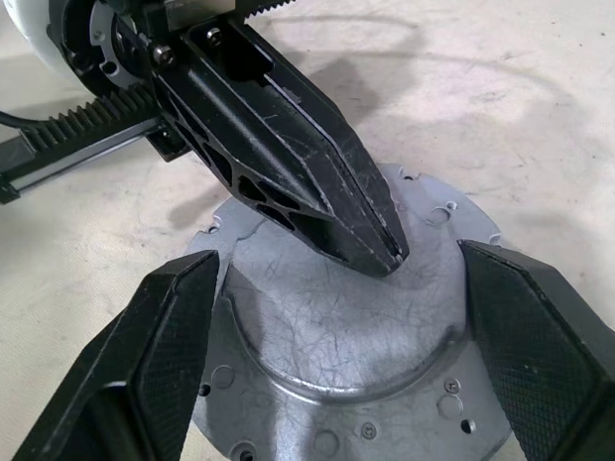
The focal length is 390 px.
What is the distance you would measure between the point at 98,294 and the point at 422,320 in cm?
12.2

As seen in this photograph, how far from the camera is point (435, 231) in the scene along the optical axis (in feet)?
0.346

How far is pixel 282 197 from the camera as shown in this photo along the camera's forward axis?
96 mm

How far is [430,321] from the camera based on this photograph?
0.304 feet

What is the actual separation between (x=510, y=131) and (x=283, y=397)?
15.0cm

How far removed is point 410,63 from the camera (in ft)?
0.671

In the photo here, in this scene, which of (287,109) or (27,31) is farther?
(27,31)

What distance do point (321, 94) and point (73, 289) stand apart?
0.124 metres

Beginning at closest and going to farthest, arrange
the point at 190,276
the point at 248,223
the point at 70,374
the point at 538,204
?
the point at 70,374, the point at 190,276, the point at 248,223, the point at 538,204

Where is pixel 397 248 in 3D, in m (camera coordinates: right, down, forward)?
(0.022, 0.004, 0.098)

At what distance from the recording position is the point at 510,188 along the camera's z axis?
0.154 metres

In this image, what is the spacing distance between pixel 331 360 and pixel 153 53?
8.7 centimetres

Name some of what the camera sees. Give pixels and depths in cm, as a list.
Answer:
- lid (326, 340): 9.3 cm

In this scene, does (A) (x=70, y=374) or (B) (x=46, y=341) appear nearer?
(A) (x=70, y=374)

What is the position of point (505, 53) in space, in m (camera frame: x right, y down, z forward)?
(0.102, -0.092, 0.201)

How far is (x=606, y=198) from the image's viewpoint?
148mm

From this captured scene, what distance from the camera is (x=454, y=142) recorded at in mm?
172

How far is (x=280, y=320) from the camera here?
3.84 inches
